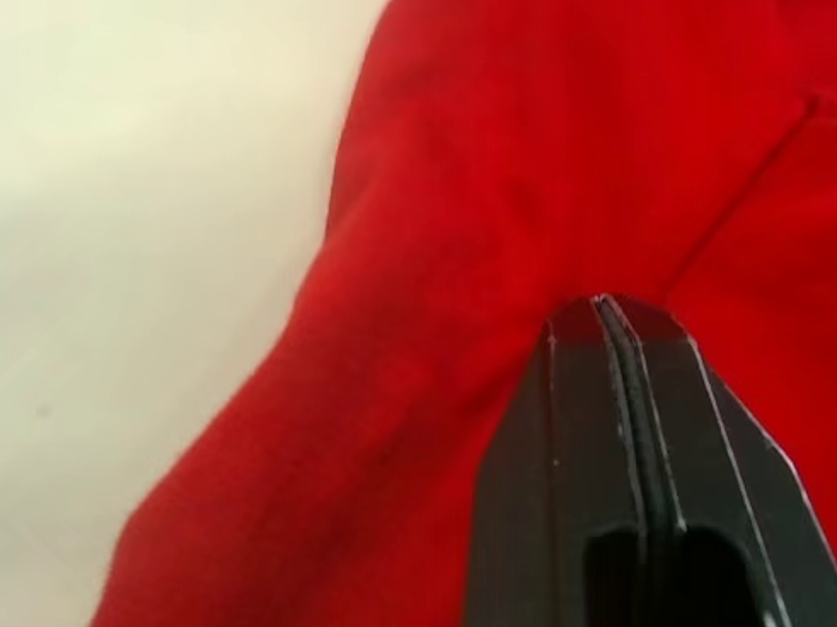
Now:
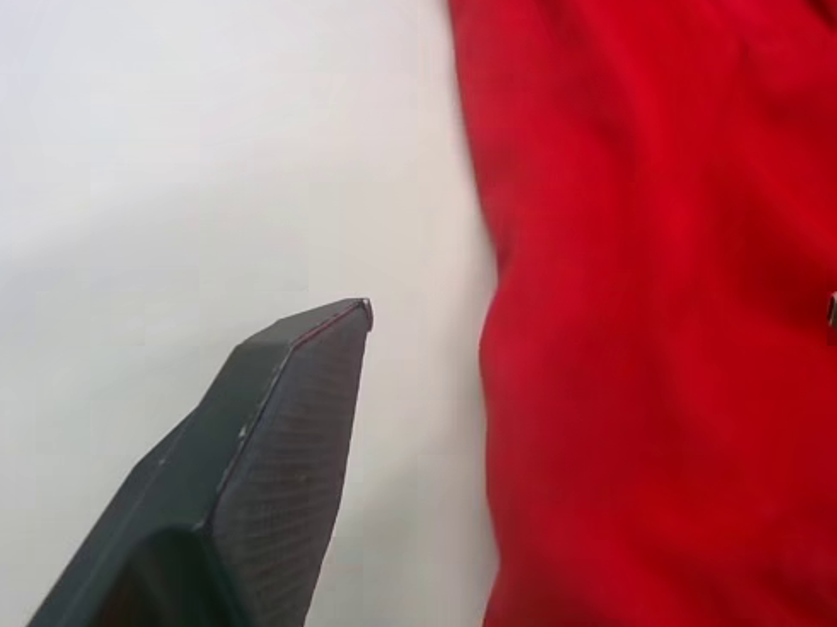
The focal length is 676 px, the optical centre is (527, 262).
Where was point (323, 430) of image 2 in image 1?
on the gripper
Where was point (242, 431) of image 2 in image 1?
on the gripper
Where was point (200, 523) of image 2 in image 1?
on the gripper
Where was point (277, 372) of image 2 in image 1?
on the gripper
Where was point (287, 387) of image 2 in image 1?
on the gripper
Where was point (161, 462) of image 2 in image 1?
on the gripper
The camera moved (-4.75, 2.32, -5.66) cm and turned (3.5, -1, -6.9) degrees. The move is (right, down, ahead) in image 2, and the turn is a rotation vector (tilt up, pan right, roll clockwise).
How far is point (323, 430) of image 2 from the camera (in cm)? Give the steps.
Match in image 1: it moves with the camera, so can't triangulate
Depth ≈ 7.8 cm
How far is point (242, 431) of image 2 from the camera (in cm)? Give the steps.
Match in image 1: it moves with the camera, so can't triangulate
Depth ≈ 6.2 cm
